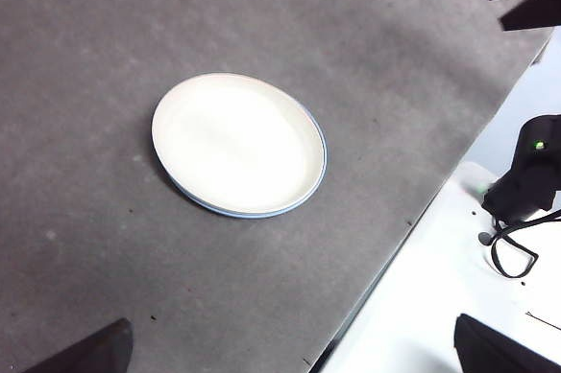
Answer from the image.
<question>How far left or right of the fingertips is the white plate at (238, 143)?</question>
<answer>Left: 0.071 metres</answer>
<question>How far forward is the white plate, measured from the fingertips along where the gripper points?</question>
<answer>0.436 metres</answer>
